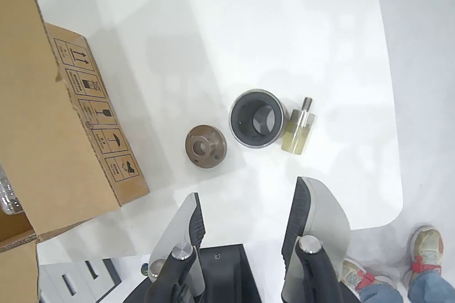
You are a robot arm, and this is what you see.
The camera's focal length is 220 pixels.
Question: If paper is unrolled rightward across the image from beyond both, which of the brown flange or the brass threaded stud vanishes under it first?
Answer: the brown flange

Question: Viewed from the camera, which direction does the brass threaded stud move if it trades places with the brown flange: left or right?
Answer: left

